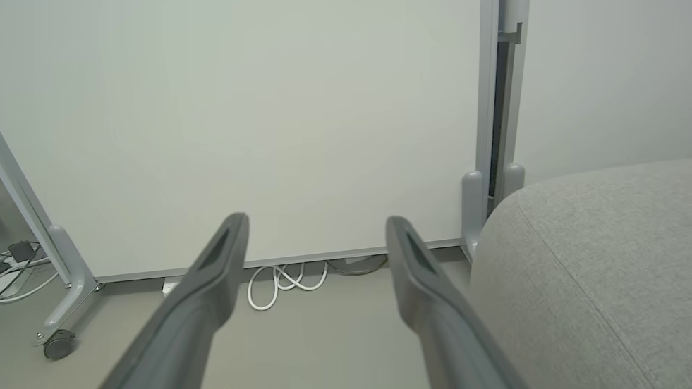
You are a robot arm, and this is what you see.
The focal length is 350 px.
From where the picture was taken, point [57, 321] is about 69.9 centimeters away.
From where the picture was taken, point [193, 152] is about 67.2 centimeters away.
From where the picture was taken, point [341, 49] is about 59.5 centimeters away.
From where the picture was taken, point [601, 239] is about 31.4 centimeters away.
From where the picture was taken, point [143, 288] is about 88.3 centimeters away.
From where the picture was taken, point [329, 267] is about 86.8 centimeters away.
